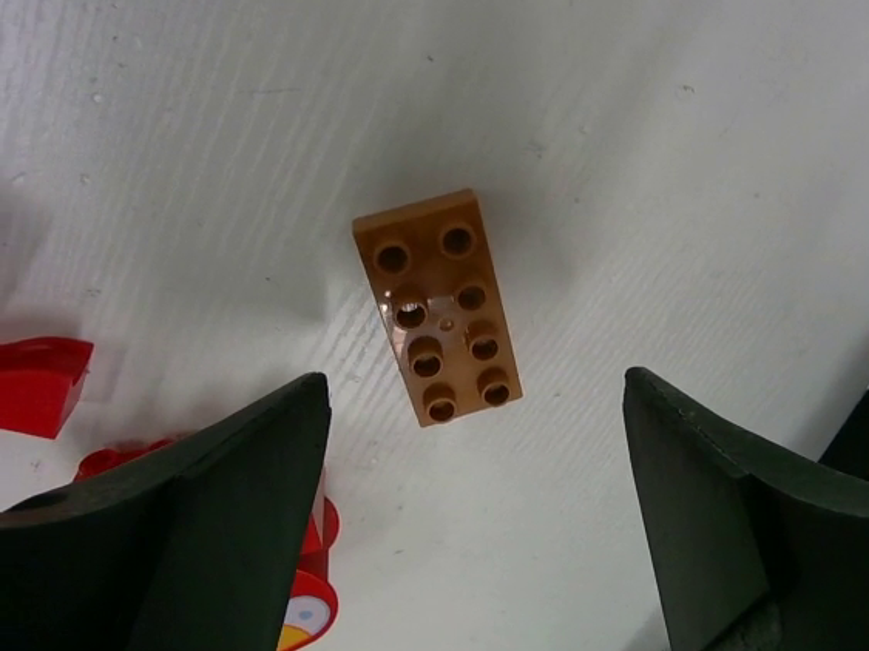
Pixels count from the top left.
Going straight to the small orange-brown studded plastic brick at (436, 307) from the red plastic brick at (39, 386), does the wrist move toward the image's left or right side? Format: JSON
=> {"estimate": "right"}
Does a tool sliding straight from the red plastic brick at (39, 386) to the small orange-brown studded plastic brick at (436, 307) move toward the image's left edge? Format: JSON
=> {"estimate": "no"}
